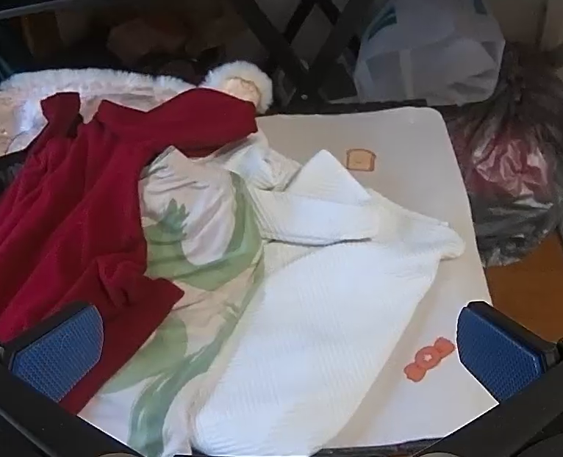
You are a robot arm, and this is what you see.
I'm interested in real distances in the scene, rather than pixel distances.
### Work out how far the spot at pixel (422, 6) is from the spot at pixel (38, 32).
82.5 centimetres

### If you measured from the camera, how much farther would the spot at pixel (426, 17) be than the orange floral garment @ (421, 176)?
can't see any orange floral garment

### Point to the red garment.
(64, 222)

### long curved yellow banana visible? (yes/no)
no

